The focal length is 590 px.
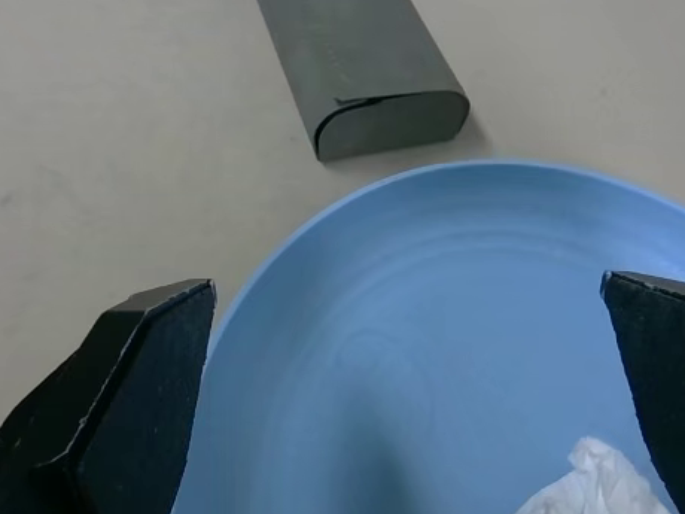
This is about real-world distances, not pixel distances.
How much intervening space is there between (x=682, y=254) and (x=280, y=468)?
4.70 inches

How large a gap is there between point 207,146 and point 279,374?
0.08 metres

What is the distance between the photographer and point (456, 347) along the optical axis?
148 mm

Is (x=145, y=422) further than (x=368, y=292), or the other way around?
(x=368, y=292)

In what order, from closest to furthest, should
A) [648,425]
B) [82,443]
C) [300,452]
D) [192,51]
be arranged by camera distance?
[82,443], [648,425], [300,452], [192,51]

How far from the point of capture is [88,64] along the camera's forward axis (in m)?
0.19

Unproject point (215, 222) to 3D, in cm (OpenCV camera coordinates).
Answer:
(-3.5, -0.9, 16.2)

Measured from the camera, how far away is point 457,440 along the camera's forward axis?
0.13 metres

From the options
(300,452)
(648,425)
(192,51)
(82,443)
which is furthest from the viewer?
(192,51)

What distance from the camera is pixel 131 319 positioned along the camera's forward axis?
7.2 centimetres

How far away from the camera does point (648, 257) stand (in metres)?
0.16

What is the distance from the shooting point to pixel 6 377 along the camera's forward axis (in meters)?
0.13

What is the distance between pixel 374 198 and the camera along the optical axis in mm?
150

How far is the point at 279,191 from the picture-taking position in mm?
172

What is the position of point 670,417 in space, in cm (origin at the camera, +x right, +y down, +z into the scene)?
(4.5, 2.2, 8.1)

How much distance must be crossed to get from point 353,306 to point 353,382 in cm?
1.9

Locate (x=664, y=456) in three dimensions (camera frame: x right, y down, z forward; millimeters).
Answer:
(45, 28, 82)

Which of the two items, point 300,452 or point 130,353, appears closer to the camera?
point 130,353

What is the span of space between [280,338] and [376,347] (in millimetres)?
25

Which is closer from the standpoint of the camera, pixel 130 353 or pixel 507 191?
pixel 130 353

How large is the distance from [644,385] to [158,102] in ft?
0.51

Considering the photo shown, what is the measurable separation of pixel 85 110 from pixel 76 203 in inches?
1.39

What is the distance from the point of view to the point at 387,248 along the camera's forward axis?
15.6 centimetres
